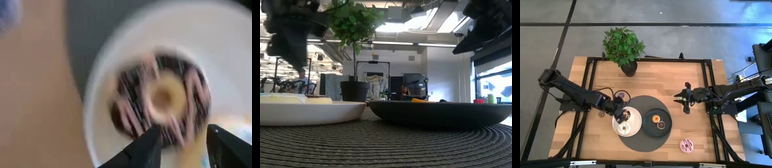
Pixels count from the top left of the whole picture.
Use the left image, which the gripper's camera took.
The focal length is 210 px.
Q: How far does the hand have to reach forward to get level with the chocolate donut at (159, 101)?
1) 7.8 cm 2) 12.3 cm 3) 4.9 cm
A: 3
Q: If I wanted my jaws lined up with the chocolate donut at (159, 101), how far would I slide sideways?
A: 0.9 cm left.
